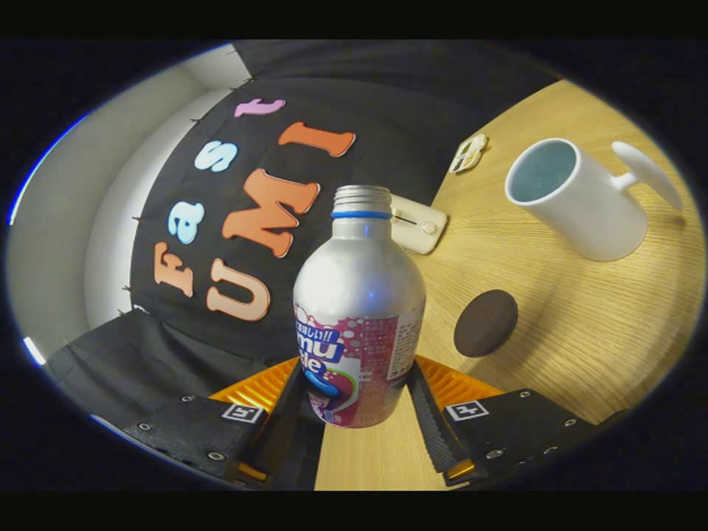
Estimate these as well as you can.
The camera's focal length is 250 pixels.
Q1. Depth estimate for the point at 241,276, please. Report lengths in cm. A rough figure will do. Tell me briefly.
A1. About 84 cm.

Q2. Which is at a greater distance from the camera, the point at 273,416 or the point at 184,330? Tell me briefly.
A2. It would be the point at 184,330.

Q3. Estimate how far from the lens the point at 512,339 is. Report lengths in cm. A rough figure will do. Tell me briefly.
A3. 16 cm, roughly.

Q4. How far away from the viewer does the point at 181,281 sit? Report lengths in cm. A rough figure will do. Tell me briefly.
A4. Estimated at 88 cm.

